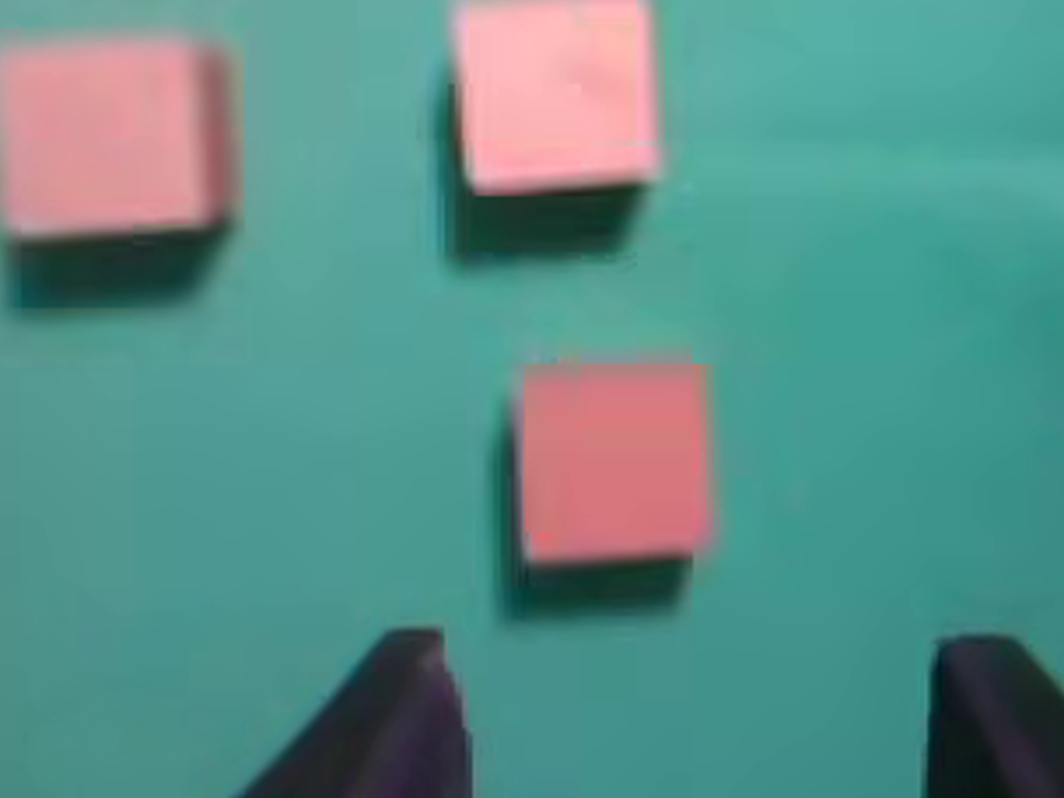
(1) Give me the width of the cube seen at [617, 484], please. [inches] A rough figure will do.
Solution: 1 inch
(2) Could you estimate how far the cube seen at [617, 484] is from the camera? [inches] A rough figure will do.
Solution: 11 inches
